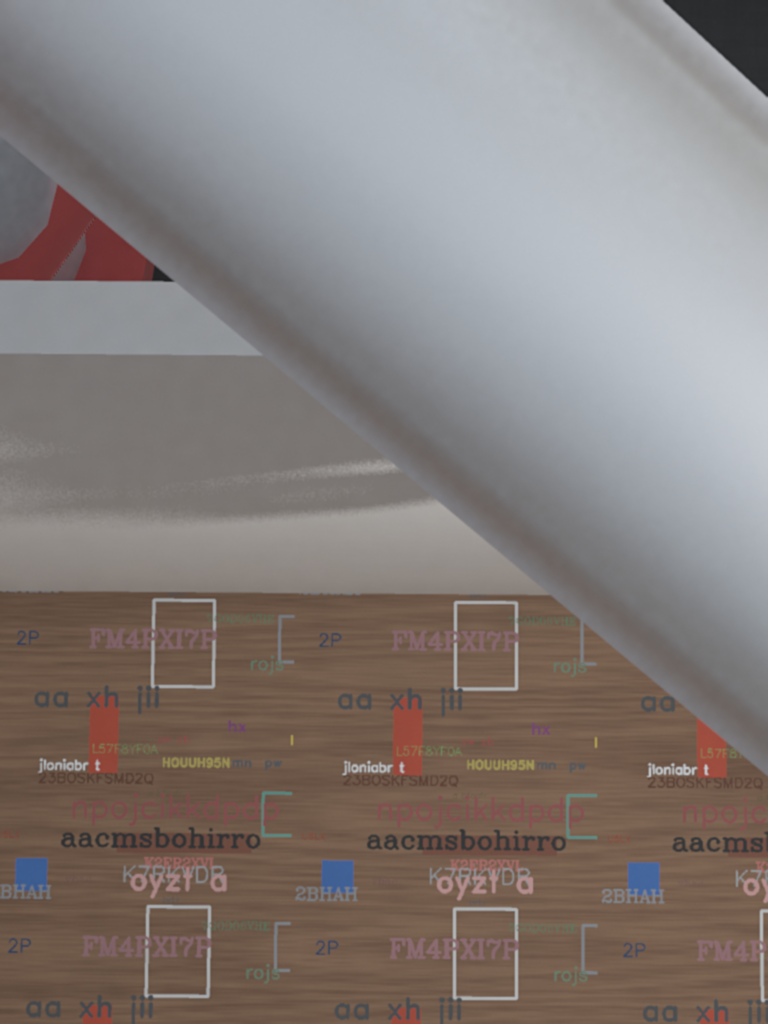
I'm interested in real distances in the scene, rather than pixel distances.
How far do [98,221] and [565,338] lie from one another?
65.4 centimetres

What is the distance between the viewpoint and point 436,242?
0.256 meters

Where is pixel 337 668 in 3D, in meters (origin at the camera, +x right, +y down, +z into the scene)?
(-0.037, 0.123, 1.513)

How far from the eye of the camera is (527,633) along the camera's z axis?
1516mm

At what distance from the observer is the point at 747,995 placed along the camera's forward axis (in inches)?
58.55

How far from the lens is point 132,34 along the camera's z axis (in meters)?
0.249

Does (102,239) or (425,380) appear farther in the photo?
(102,239)

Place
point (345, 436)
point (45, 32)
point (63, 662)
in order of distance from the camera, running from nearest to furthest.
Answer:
point (45, 32)
point (345, 436)
point (63, 662)

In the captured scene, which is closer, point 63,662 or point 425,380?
point 425,380

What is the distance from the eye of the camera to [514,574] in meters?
1.305

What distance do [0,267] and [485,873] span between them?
33.55 inches

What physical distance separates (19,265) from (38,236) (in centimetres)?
1.4

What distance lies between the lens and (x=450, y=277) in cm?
25.8

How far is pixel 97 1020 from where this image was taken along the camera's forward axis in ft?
4.870

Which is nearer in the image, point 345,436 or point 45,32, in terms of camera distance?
point 45,32

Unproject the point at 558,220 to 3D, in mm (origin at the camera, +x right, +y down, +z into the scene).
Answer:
(23, -39, 255)

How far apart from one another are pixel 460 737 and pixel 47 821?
0.329 meters

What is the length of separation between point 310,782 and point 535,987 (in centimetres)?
23.5

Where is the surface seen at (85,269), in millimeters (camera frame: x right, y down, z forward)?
(-137, -111, 883)

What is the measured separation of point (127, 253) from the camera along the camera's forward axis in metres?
0.883

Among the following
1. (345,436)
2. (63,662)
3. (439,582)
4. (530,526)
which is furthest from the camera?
(63,662)

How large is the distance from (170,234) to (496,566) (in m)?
0.975

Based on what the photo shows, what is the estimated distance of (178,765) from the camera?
1.505 metres
